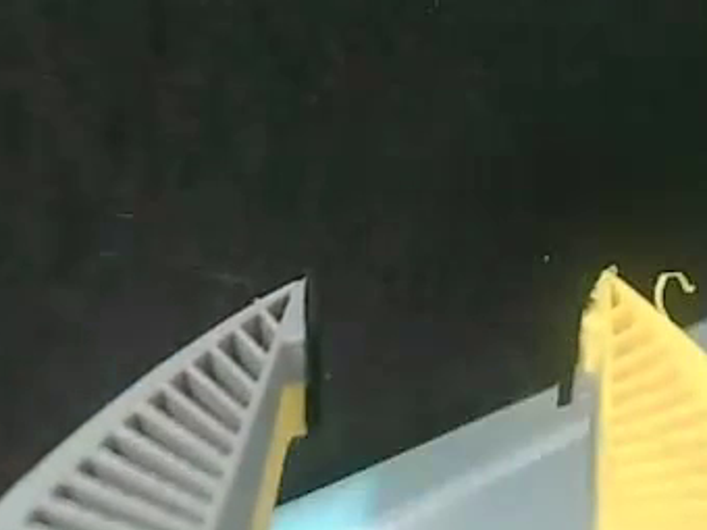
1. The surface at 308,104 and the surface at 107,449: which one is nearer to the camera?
the surface at 107,449
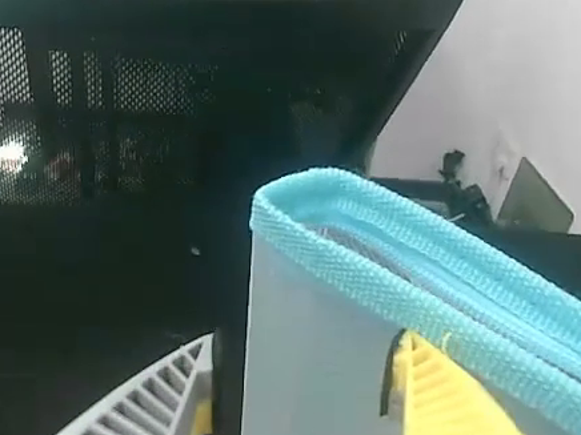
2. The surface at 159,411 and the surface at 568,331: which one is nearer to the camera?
the surface at 159,411
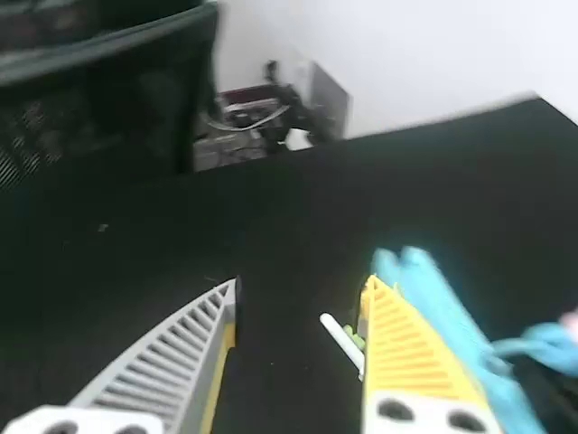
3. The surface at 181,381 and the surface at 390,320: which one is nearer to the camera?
the surface at 181,381
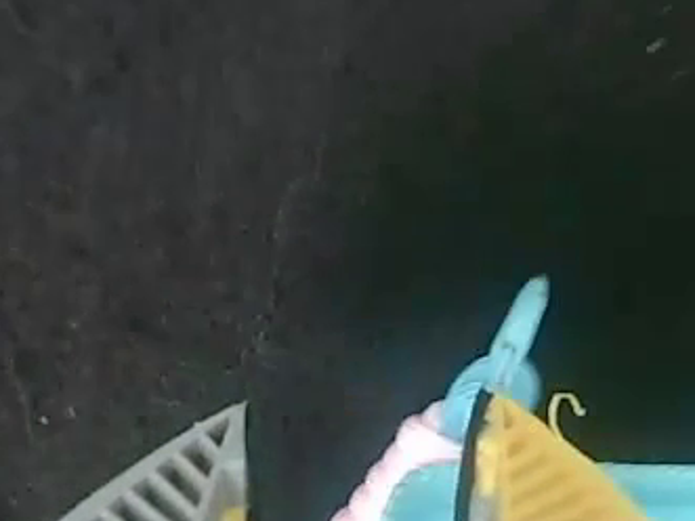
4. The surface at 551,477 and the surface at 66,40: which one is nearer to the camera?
the surface at 551,477
